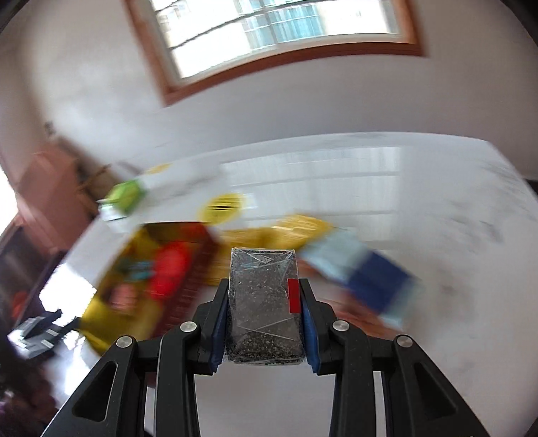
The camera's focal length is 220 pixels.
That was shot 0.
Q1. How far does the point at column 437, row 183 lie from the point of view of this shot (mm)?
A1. It's about 301 millimetres away.

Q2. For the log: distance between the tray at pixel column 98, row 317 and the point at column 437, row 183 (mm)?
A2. My estimate is 629 millimetres.

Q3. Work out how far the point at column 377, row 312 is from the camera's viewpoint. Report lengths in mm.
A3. Somewhere near 158 millimetres.

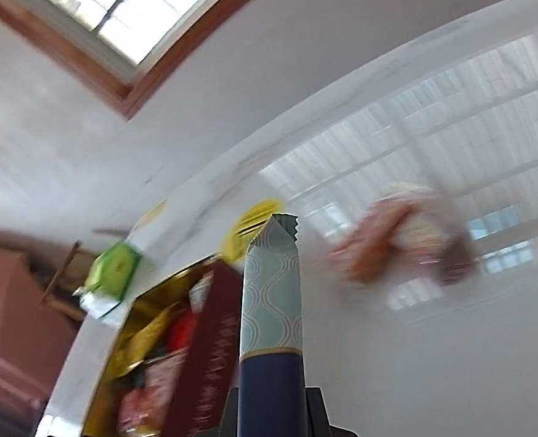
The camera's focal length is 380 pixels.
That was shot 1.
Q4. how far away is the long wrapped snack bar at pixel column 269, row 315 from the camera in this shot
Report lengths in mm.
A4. Roughly 93 millimetres.

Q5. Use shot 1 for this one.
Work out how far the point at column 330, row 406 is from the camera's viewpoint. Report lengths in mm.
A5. 209 millimetres, roughly.

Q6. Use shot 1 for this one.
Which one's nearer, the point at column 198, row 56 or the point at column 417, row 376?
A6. The point at column 417, row 376 is closer to the camera.

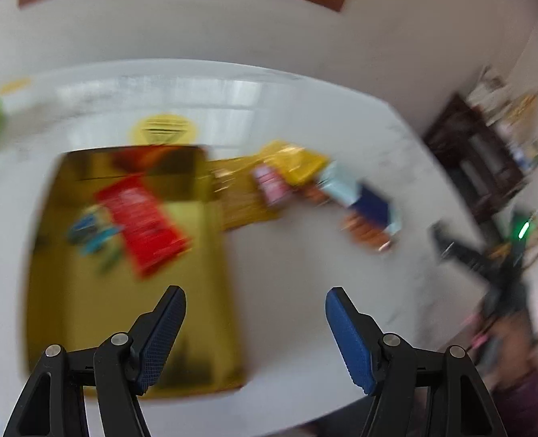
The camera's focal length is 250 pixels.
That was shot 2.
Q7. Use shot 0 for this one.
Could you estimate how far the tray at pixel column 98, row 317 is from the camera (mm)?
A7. Around 253 millimetres.

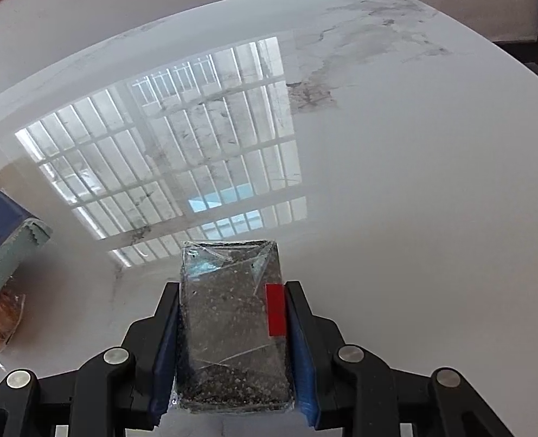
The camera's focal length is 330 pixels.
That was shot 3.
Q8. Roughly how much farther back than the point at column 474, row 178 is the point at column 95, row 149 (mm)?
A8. 78 millimetres behind.

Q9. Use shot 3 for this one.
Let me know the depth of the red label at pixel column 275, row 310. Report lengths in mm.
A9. It's 103 millimetres away.

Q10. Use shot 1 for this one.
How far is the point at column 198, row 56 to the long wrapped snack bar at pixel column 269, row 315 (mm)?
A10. That's roughly 1281 millimetres.

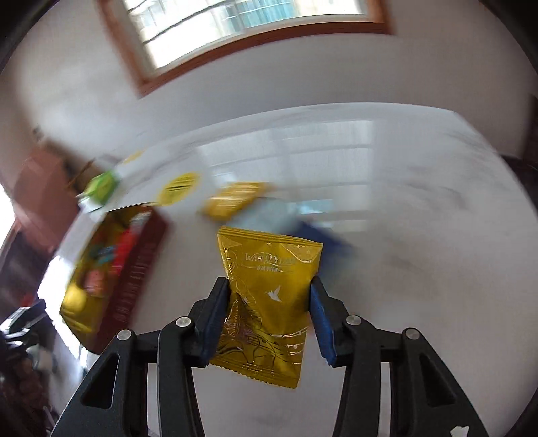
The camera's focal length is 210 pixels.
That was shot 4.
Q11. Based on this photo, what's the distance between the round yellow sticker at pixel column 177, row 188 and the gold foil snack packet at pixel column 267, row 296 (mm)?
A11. I'd say 348 millimetres.

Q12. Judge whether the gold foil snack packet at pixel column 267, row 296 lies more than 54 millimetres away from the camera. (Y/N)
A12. Y

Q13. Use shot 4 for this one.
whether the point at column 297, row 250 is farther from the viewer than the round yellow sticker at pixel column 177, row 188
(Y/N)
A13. N

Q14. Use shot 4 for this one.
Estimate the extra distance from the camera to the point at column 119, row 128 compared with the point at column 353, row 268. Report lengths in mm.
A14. Around 976 millimetres, I think.

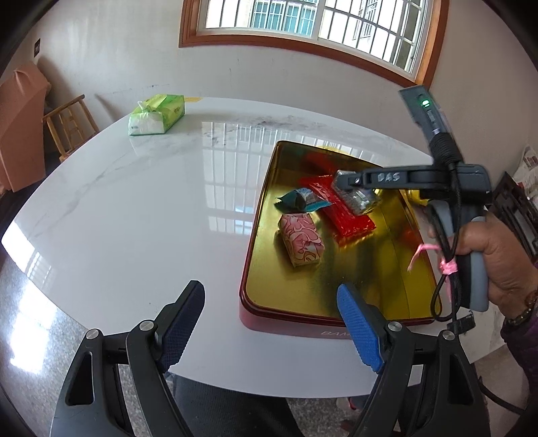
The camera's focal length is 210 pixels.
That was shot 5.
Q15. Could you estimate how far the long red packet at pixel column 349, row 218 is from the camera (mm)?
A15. I'd say 240 millimetres.

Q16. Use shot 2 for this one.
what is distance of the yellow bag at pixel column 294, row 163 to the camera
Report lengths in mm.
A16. That's 306 millimetres.

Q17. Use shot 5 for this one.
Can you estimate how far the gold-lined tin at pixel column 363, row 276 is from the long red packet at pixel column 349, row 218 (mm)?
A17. My estimate is 74 millimetres.

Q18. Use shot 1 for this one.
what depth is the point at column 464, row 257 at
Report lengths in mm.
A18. 205 millimetres.

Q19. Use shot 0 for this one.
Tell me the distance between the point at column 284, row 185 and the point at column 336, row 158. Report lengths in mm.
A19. 140 millimetres or so.

